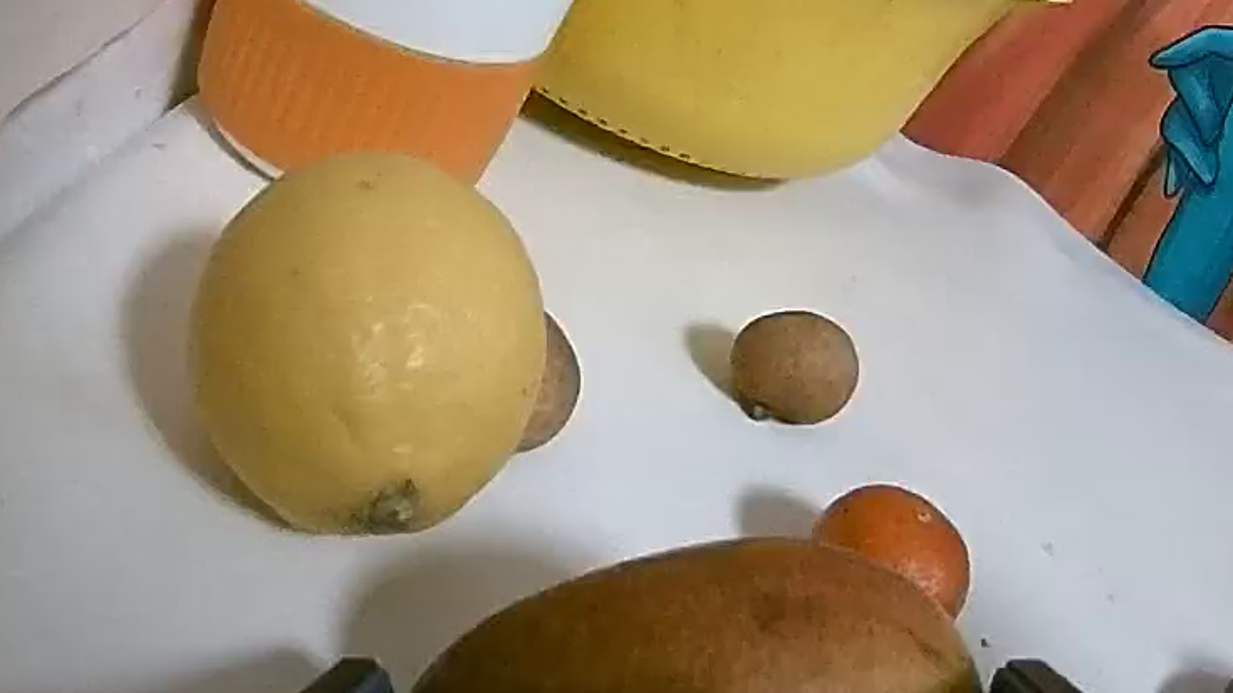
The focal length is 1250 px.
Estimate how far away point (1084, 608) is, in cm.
28.7
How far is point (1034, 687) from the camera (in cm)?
14.0
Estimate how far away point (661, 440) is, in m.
0.262
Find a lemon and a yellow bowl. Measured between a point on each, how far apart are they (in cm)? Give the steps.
Lemon: pixel (364, 312), depth ≈ 16.7 cm
Yellow bowl: pixel (738, 32), depth ≈ 32.8 cm
Gap across the image ≈ 10.3 cm
Depth gap = 32.8 - 16.7 = 16.1 cm
Straight-line distance = √(gap across the image² + depth gap²) = √(10.3² + 16.1²) = 19.1 cm
